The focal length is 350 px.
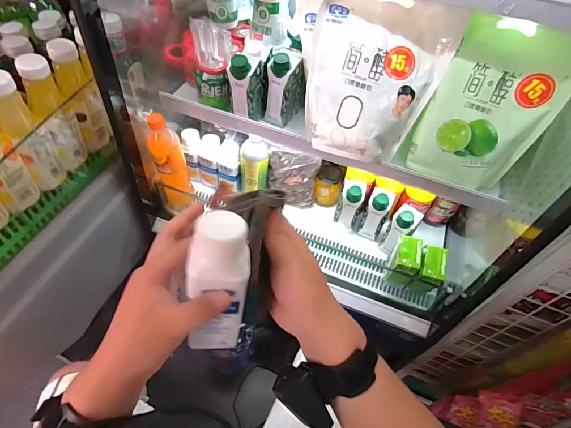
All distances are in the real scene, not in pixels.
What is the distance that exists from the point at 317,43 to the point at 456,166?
0.304m

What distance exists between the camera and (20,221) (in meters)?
0.611

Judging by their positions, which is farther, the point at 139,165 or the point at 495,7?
the point at 139,165

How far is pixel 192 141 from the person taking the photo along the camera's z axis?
809 mm

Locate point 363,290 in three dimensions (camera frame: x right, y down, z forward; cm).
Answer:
(17.5, 17.0, 76.9)

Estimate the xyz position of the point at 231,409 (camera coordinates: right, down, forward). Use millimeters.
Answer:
(-168, 608, 1071)

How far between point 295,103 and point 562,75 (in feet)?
1.377

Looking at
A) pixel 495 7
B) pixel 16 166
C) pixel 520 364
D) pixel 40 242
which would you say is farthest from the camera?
pixel 520 364

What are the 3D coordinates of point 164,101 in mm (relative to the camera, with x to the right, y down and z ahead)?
(-241, -225, 689)

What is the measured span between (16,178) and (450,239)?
867mm

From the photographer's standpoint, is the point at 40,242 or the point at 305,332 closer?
the point at 305,332

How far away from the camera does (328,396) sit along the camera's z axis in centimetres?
32.3

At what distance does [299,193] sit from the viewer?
2.692 ft

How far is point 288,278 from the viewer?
30.7 cm

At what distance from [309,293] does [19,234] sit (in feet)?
1.915

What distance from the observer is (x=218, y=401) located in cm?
107.7

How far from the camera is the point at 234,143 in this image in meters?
0.802

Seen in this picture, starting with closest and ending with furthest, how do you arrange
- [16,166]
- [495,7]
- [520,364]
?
[495,7]
[16,166]
[520,364]

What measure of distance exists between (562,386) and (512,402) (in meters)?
0.138

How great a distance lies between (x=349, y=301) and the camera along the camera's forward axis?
769 millimetres

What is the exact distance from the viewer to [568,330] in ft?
1.796

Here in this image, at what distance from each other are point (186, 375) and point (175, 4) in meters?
1.027

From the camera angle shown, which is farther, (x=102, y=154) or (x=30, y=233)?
(x=102, y=154)
